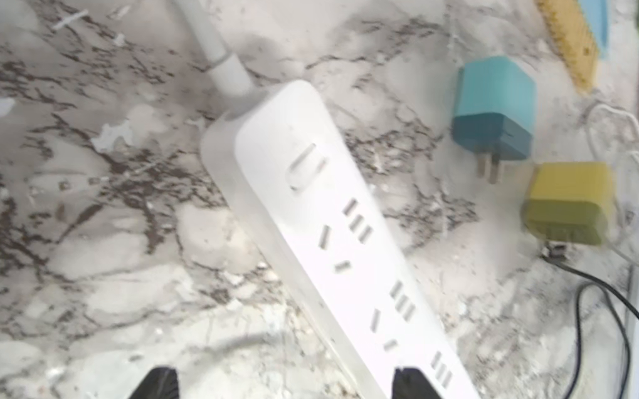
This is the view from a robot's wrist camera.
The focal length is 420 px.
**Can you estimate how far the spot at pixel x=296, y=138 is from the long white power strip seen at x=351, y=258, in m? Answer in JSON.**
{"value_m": 0.049}

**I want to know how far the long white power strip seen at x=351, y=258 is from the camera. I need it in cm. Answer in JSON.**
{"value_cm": 16.4}

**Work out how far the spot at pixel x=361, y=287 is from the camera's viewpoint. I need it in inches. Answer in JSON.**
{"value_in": 6.6}

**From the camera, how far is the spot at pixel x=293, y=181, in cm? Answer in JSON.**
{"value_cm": 14.4}

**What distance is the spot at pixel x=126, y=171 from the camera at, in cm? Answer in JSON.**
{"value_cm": 13.3}

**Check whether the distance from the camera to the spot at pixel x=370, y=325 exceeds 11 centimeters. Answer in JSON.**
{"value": true}

